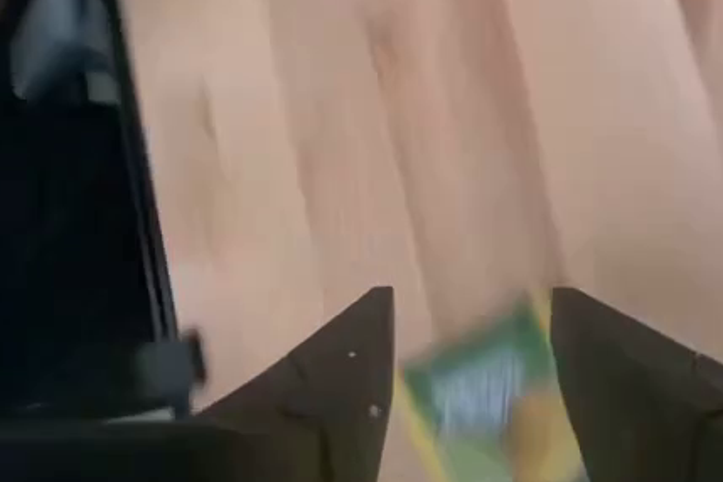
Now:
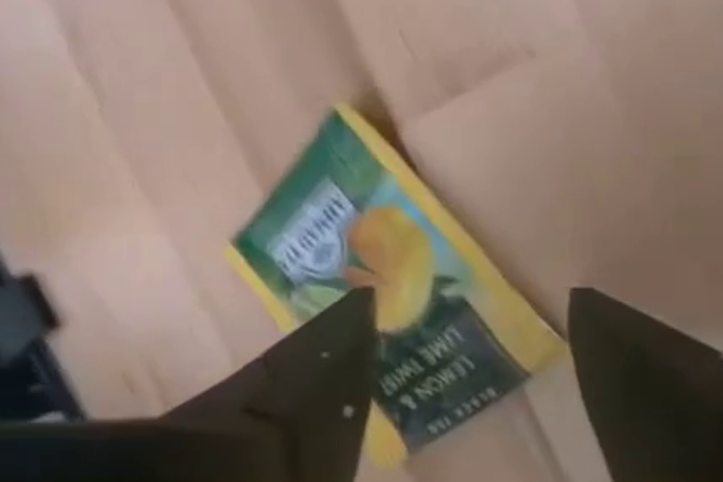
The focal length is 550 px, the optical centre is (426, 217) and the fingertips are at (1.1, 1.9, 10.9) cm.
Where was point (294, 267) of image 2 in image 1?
[452, 419]
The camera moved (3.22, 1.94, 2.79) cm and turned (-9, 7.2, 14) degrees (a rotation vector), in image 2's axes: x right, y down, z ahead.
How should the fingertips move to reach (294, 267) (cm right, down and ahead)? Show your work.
In image 1: (452, 419)
Lens distortion: small
Without the rotation = (452, 419) rotated by (9, -7.2, -14) degrees = (419, 322)
Parallax in x = 419 - 294 = 125 px
Pixels from centre = 419 - 426 = -7 px
Depth = (focal length * move right - pixels from centre * move ahead) / parallax = (550 * 3.22 - (-7) * 2.79) / 125 = (1771 - (-19.53)) / 125 = 1790.53 / 125 = 14.3 cm
Right of the camera = (x - centre x) * depth / focal length = (294 - 426) * 14.3 / 550 = -3.4 cm
Down from the camera = (y - centre y) * depth / focal length = (267 - 217) * 14.3 / 550 = 1.3 cm
Offset = (right, down, depth) - fingertips = (-3.4, 1.3, 14.3) - (1.1, 1.9, 10.9) = (-4.5, -0.6, 3.4) cm
Between the fingers? no
